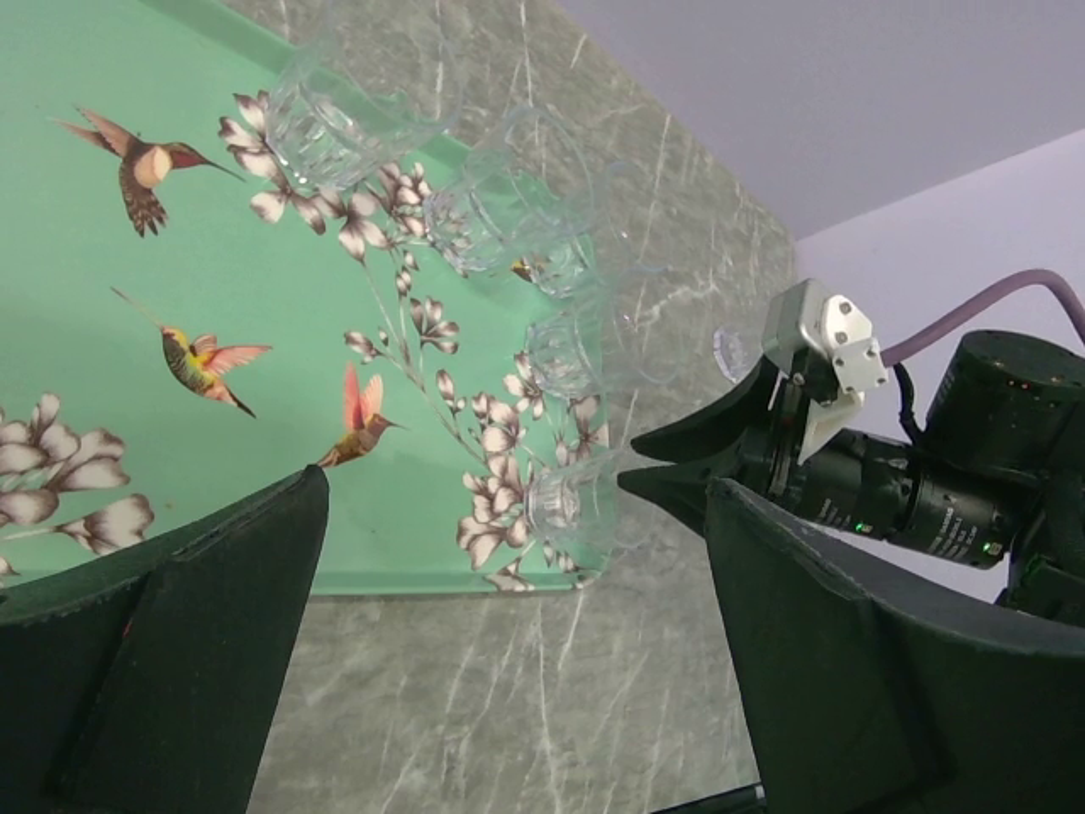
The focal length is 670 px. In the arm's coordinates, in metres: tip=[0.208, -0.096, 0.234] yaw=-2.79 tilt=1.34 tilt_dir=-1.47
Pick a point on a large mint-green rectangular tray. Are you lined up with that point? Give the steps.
Large mint-green rectangular tray: at (419, 526)
Where the gripper would land if lowered straight down: (162, 564)
Offset right in the image ≈ 0.136 m
Offset up in the image ≈ 0.036 m
Image right, in the arm's axes = (cos(yaw), sin(yaw)) = (cos(-2.79), sin(-2.79)) = (-0.939, -0.344)
Image up, in the arm's axes = (-sin(yaw), cos(yaw)) = (0.344, -0.939)
Move = offset right * image right + offset up * image up = 0.136 * (-0.939, -0.344) + 0.036 * (0.344, -0.939) = (-0.115, -0.081) m
Target = tip + move = (0.208, -0.096) + (-0.115, -0.081) = (0.093, -0.177) m
Distance to move = sqrt((-0.115)^2 + (-0.081)^2) = 0.141 m
Lined up (within 0.02 m)? 0.141 >= 0.02, so no
